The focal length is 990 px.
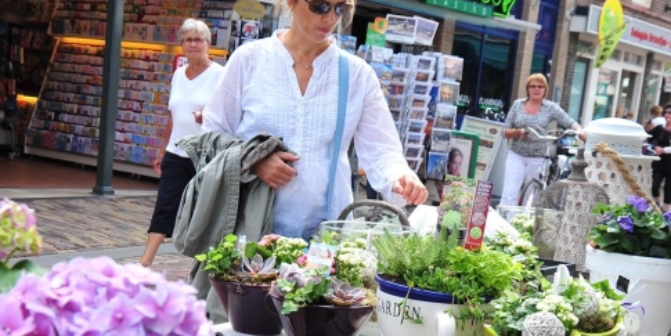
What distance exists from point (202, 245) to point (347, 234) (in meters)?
0.54

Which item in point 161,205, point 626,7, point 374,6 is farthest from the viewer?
point 626,7

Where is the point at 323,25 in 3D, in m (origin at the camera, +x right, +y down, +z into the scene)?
(-0.03, -0.39, 2.72)

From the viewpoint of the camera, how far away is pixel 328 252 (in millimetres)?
2081

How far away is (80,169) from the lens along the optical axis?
1224cm

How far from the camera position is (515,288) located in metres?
2.15

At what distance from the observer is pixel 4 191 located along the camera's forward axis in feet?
30.2

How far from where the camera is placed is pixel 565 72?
19.8m

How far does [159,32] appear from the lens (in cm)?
1207

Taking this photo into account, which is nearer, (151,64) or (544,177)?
(544,177)

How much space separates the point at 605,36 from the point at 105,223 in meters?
12.8

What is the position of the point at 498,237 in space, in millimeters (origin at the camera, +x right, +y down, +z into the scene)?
(445, 188, 2688)

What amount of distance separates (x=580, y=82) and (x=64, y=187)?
1340 centimetres

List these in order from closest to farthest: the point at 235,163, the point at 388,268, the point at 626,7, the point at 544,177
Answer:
the point at 388,268 → the point at 235,163 → the point at 544,177 → the point at 626,7

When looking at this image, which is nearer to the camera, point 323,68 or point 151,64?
point 323,68

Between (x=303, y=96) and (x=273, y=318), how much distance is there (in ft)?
2.84

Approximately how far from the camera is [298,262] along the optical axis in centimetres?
210

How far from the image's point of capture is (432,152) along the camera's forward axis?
1217 cm

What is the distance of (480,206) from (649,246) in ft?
1.50

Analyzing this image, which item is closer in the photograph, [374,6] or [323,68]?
[323,68]

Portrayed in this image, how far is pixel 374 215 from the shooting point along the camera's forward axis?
2.83 meters

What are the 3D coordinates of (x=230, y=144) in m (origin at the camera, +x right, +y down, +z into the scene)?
(-0.29, -0.07, 2.79)

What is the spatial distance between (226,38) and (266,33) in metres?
0.52
